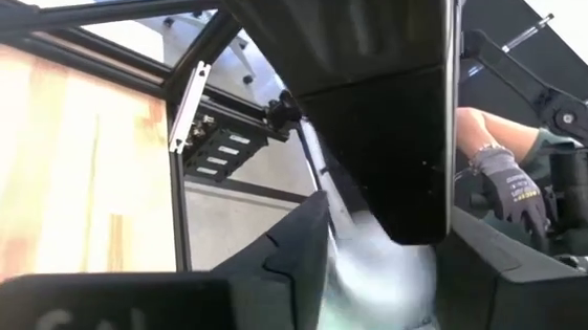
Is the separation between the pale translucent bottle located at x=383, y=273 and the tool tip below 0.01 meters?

No

